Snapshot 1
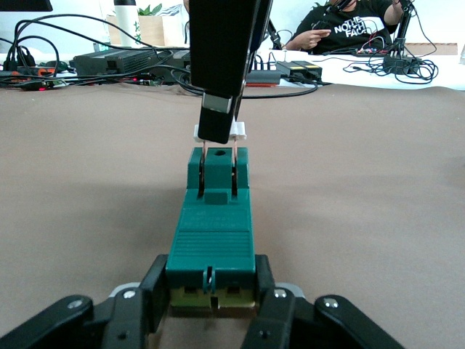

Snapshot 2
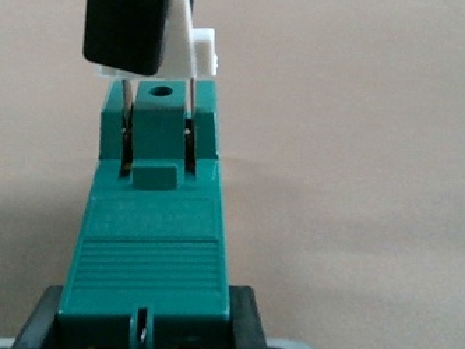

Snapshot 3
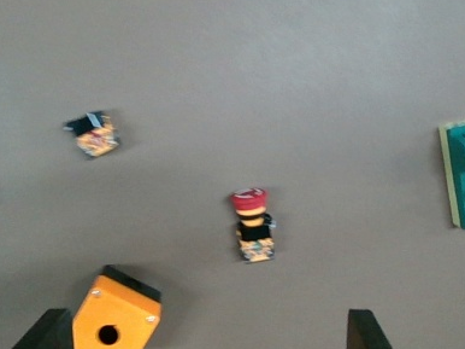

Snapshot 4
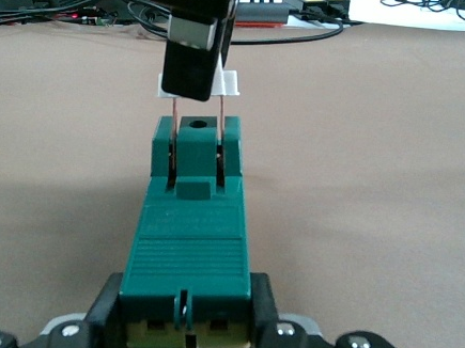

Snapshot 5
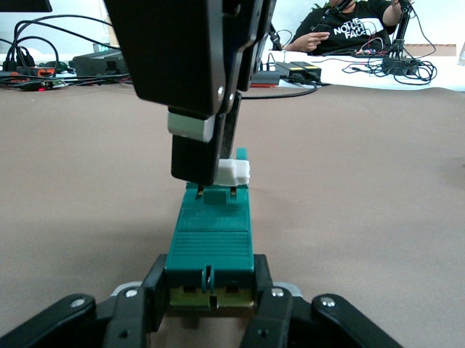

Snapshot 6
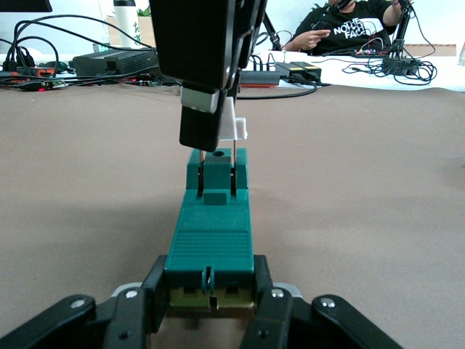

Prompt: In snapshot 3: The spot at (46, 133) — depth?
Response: Estimated at 48.9 centimetres.

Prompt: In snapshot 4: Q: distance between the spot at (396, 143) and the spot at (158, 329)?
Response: My estimate is 21.4 centimetres.

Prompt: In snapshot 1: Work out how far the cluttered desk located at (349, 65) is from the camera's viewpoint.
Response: 88.9 centimetres from the camera.

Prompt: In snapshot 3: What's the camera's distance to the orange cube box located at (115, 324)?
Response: Approximately 46.4 centimetres.

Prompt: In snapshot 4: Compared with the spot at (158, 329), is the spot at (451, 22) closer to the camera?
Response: no

